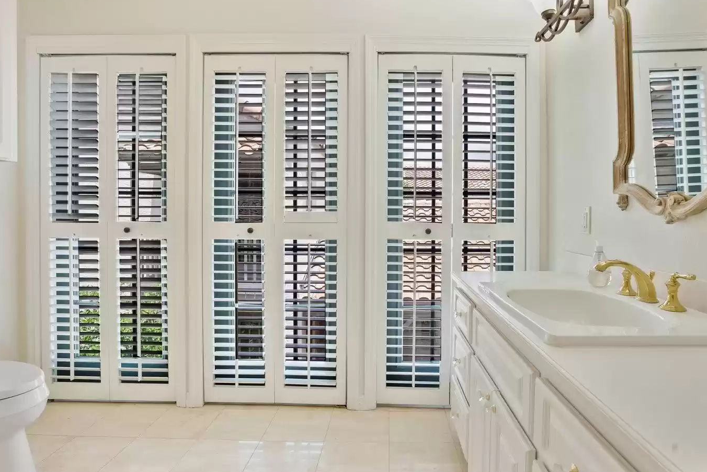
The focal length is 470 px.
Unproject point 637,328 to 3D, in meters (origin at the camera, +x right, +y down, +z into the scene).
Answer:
(0.63, 0.21, 1.04)

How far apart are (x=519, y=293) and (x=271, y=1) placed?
195cm

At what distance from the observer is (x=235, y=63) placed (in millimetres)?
2468

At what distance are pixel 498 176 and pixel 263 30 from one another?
4.82 feet

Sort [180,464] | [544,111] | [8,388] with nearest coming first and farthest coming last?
[8,388], [180,464], [544,111]

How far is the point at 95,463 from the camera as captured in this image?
79.7 inches

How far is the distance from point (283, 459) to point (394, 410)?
0.70 metres

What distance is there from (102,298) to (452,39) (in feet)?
7.61

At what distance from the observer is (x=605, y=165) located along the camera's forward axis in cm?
182

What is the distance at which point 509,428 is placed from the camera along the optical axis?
120cm

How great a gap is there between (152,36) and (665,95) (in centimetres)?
236

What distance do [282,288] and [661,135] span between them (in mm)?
1826

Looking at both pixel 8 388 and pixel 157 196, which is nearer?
pixel 8 388

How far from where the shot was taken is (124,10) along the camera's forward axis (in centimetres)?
247

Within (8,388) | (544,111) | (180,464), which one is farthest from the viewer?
(544,111)

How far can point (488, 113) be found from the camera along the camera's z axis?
243 cm

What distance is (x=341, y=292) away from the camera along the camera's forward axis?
2502mm

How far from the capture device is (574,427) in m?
0.81

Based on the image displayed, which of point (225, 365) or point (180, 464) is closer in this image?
point (180, 464)

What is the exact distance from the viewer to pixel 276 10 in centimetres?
244

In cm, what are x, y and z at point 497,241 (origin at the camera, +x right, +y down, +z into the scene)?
(77, 3, 248)

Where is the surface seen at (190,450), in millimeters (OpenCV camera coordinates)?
(-732, 962, 2127)

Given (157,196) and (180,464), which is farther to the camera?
(157,196)
